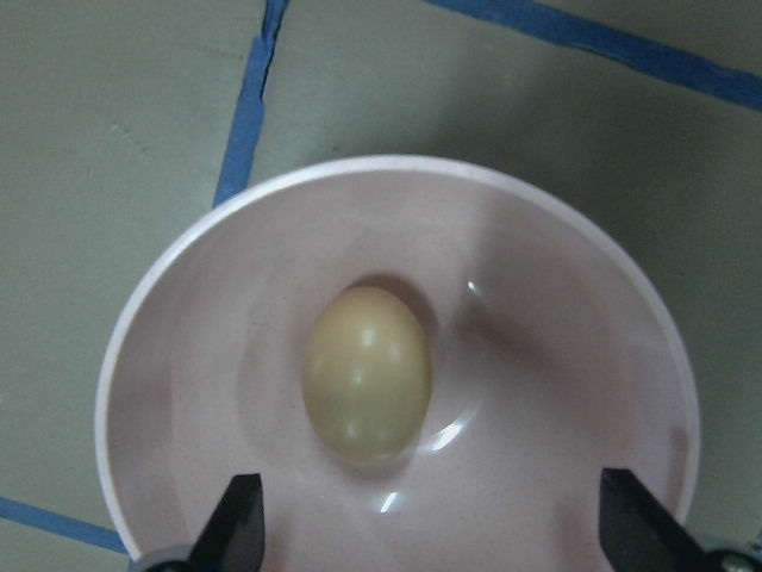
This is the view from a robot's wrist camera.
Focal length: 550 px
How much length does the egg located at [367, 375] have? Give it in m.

0.057 m

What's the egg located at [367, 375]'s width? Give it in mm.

41 mm

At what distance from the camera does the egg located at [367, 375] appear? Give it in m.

0.168 m

